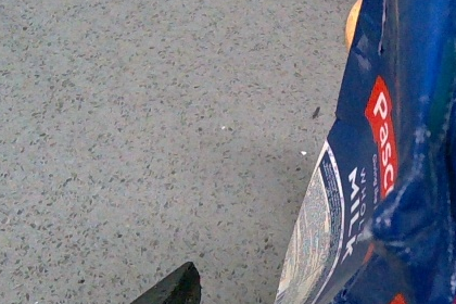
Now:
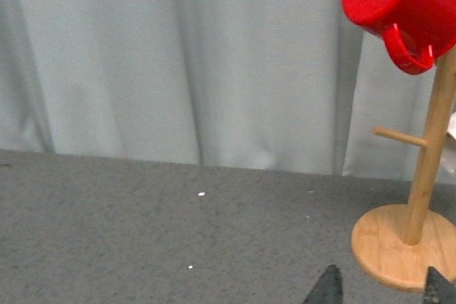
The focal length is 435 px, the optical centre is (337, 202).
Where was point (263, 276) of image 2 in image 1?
[212, 62]
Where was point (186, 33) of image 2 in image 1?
out of view
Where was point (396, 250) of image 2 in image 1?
hidden
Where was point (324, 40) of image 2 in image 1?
out of view
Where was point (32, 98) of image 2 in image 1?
out of view
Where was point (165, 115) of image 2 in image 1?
out of view
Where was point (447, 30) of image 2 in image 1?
out of view
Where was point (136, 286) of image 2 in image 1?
[13, 55]
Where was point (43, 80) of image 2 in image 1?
out of view
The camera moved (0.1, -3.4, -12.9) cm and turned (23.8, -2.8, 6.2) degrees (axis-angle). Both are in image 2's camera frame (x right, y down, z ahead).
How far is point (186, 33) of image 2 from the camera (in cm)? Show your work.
Match in image 1: out of view, so can't triangulate
Depth by eye ≈ 50.9 cm
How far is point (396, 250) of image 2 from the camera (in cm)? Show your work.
Match in image 1: hidden, so can't triangulate
Depth by eye ≈ 47.3 cm
